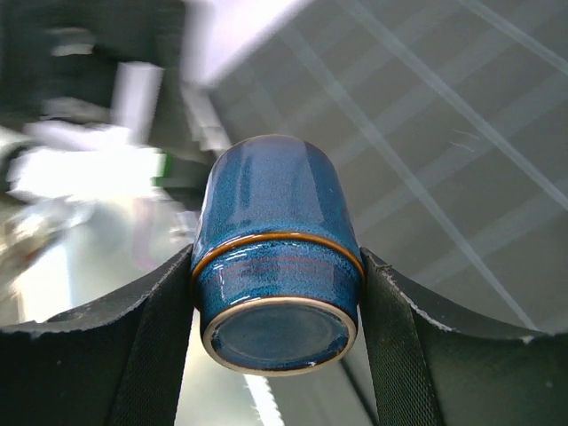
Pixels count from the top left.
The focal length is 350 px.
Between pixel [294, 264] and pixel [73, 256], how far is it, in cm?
Around 78.1 cm, point to point.
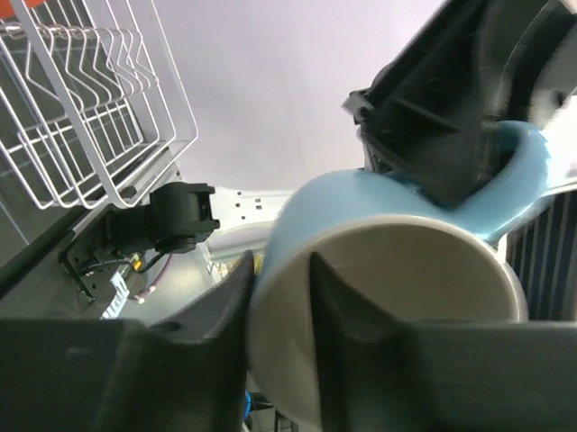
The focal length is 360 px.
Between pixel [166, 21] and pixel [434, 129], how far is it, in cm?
Around 63.6 cm, point to point.
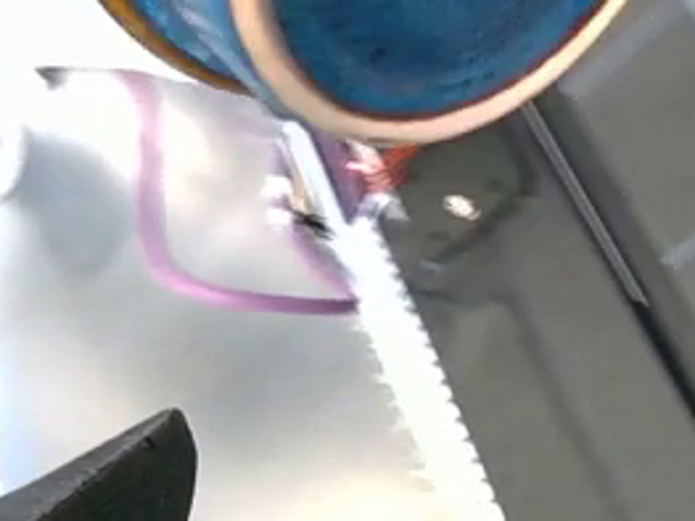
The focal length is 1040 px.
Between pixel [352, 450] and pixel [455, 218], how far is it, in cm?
Around 13.2 cm, point to point.
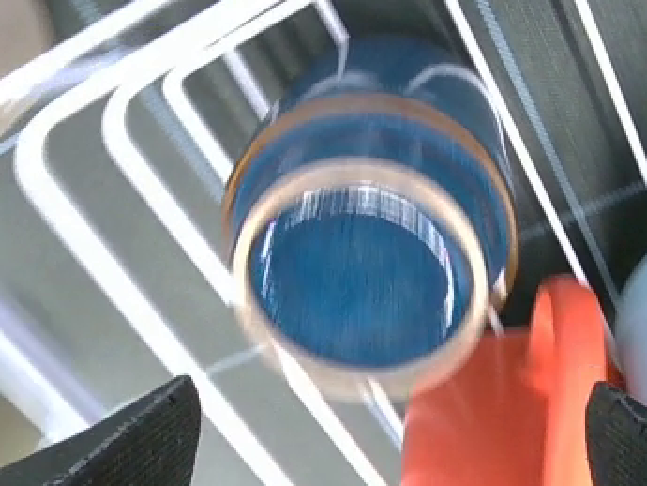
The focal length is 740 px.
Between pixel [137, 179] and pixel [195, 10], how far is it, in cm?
Around 6.2 cm, point to point.
